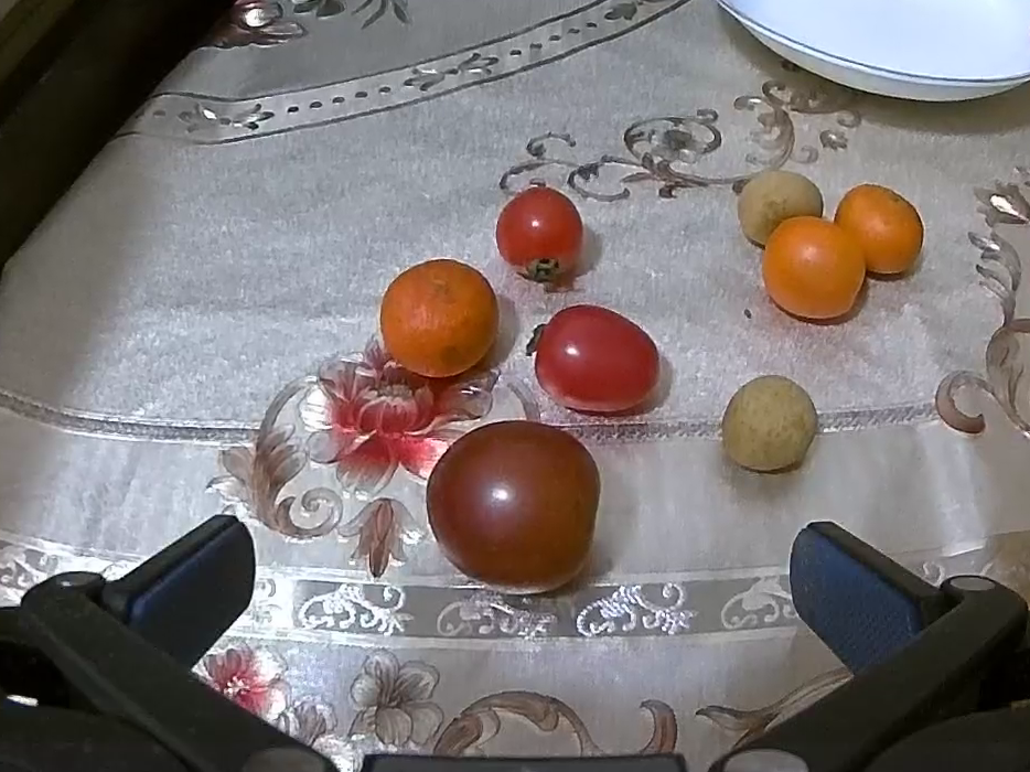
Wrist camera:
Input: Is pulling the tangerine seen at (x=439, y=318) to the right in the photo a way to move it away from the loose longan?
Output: no
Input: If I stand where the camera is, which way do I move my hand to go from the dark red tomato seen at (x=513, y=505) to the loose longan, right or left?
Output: right
